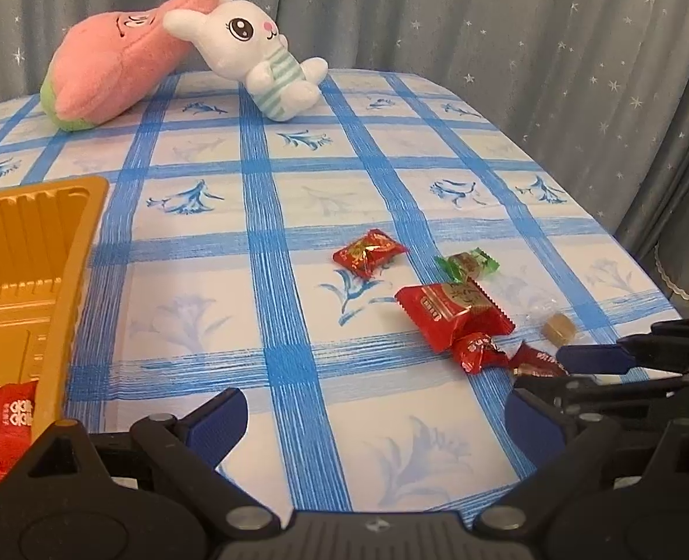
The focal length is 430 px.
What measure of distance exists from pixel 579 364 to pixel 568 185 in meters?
0.98

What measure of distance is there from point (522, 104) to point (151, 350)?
2.950ft

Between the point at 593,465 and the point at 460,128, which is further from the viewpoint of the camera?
the point at 460,128

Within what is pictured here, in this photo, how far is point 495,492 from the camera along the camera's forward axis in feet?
0.64

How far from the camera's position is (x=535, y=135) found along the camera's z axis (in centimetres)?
98.2

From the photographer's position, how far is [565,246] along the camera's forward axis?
0.36 m

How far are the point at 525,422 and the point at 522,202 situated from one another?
34.1 centimetres

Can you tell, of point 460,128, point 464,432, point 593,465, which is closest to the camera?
point 593,465

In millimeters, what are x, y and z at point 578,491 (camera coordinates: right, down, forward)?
(41, 38, 63)

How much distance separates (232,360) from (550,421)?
185 mm

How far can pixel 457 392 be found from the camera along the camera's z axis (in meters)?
0.24

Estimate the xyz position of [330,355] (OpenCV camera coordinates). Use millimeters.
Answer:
(-9, 44, 253)

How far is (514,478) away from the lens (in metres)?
0.20

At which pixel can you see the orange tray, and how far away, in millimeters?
[10,246], 239 millimeters

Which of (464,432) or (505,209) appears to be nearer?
(464,432)

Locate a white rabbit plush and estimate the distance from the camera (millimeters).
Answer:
[255,54], 407 millimeters

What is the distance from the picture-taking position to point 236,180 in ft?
1.22

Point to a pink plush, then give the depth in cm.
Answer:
(109, 60), 36.8 cm

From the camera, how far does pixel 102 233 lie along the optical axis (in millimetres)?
304

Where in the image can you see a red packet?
[10, 426]

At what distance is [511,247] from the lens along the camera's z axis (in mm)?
351
